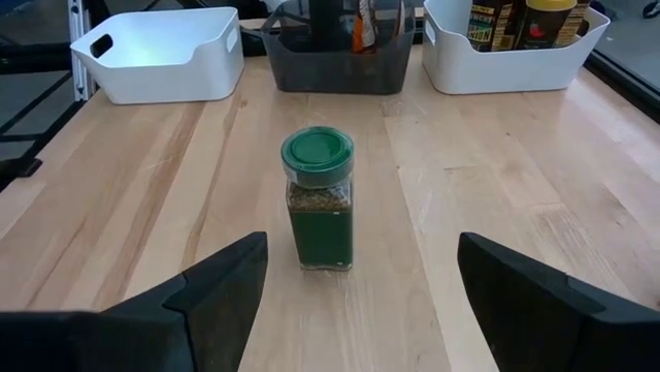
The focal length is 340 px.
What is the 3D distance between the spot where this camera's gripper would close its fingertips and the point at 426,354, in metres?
0.148

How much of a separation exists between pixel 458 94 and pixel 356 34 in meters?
0.156

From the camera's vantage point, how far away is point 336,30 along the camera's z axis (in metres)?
0.488

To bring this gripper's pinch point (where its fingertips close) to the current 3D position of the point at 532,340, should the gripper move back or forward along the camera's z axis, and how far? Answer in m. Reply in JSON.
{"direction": "back", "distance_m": 0.036}

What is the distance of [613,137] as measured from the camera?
14.12 inches

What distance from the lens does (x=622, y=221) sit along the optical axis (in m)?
0.280

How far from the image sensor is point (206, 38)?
513mm

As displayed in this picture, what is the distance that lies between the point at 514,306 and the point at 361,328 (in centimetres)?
16.7

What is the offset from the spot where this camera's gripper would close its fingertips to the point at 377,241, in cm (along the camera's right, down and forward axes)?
(2.8, 2.6, 17.2)

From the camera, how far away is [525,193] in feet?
1.014

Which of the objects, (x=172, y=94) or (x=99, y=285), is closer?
(x=99, y=285)

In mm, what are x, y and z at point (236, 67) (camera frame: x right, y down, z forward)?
(-140, -178, 493)

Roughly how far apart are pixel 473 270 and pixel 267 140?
1.074ft

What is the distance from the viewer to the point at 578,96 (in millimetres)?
421

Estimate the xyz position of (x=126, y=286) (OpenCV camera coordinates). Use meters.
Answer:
(-0.162, 0.078, 0.263)

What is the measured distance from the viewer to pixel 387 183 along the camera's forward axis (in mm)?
330

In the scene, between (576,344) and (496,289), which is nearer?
(576,344)

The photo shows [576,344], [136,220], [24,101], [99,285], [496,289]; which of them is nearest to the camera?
[576,344]

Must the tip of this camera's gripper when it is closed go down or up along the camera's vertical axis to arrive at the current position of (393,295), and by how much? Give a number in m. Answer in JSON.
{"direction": "down", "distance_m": 0.060}

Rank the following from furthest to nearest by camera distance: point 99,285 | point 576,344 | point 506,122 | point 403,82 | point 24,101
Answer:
point 24,101, point 403,82, point 506,122, point 99,285, point 576,344

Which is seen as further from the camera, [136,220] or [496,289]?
[136,220]

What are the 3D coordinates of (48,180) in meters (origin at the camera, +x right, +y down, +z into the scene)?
(-0.308, -0.009, 0.360)

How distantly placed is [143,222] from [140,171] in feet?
0.268

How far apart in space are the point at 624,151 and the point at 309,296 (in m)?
0.353

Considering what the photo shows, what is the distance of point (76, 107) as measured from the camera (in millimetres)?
474

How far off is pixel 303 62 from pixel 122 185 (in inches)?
10.06

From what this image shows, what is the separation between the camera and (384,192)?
32.1 centimetres
